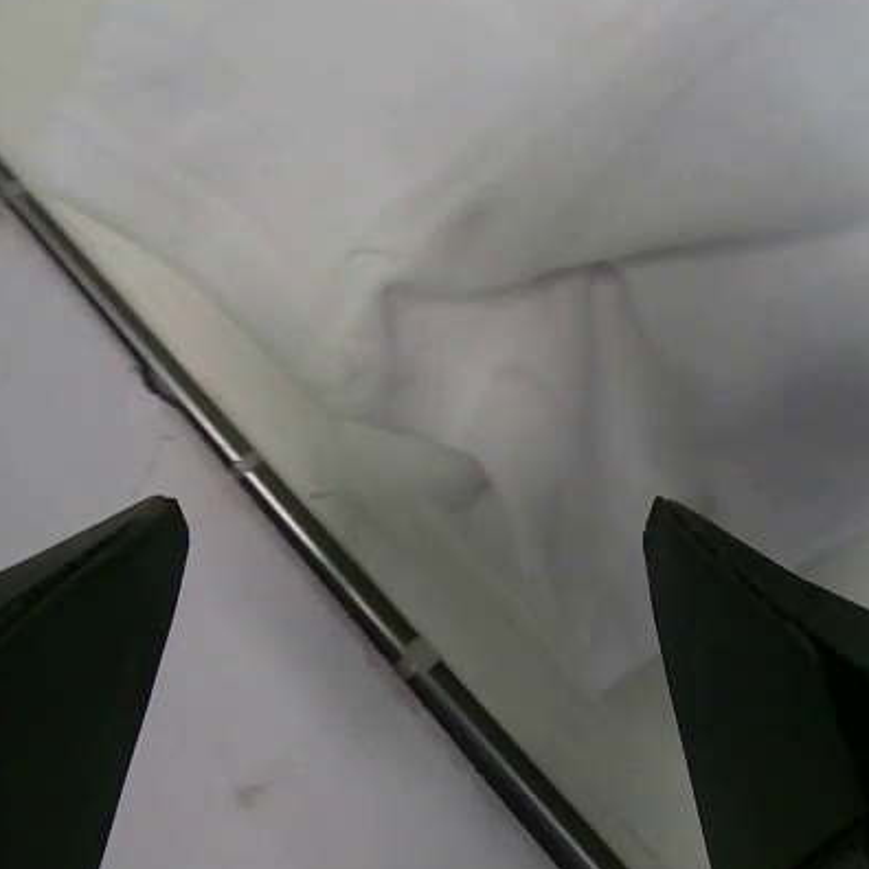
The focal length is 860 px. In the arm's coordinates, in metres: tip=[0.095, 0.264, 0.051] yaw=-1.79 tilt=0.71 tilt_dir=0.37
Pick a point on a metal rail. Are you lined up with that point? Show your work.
Metal rail: at (589, 863)
Where the gripper would land if lowered straight down: (500, 450)
Error right in the picture ≈ 0.025 m
Error up in the picture ≈ -0.103 m
Picture right, in the arm's axes = (cos(yaw), sin(yaw)) = (cos(-1.79), sin(-1.79)) = (-0.217, -0.976)
Picture up, in the arm's axes = (-sin(yaw), cos(yaw)) = (0.976, -0.217)
Move = error right × picture right + error up × picture up = 0.025 × (-0.217, -0.976) + (-0.103) × (0.976, -0.217) = (-0.106, -0.002) m
New position = tip + move = (0.095, 0.264) + (-0.106, -0.002) = (-0.011, 0.262) m
Distance to move = √((-0.106)² + (-0.002)²) = 0.106 m
Lined up (within 0.02 m)? 0.106 ≥ 0.02, so no
